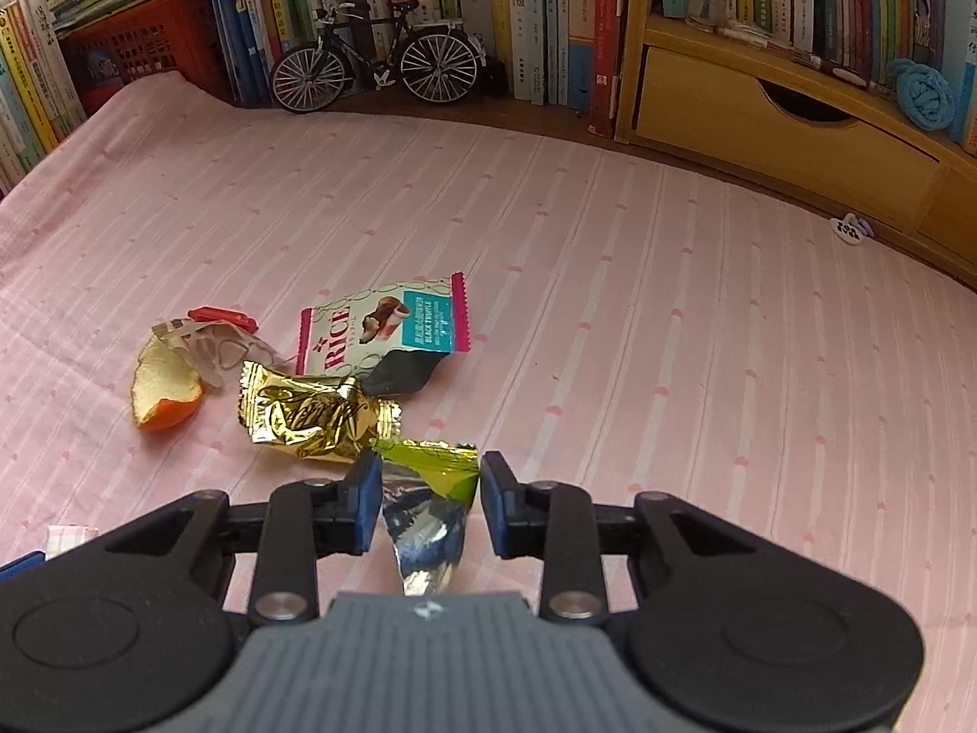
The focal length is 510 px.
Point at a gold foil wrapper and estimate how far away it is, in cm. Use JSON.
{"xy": [302, 416], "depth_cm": 19.7}
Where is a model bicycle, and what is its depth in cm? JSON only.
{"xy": [437, 61], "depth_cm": 35.9}
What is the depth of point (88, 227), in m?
0.342
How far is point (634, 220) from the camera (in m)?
0.277
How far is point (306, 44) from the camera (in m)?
0.348
